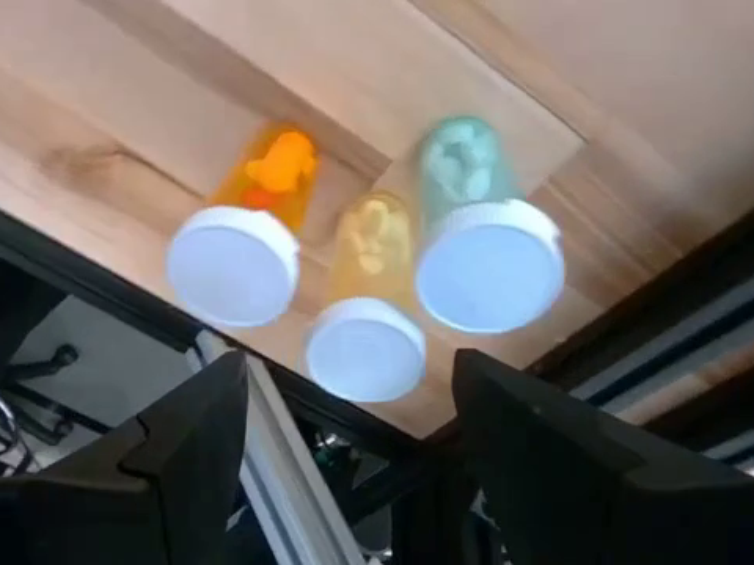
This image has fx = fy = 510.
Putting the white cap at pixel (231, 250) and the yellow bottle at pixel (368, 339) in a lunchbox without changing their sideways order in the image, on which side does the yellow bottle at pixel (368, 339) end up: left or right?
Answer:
right
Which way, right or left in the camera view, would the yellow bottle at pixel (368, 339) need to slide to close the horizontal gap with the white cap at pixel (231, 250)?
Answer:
left
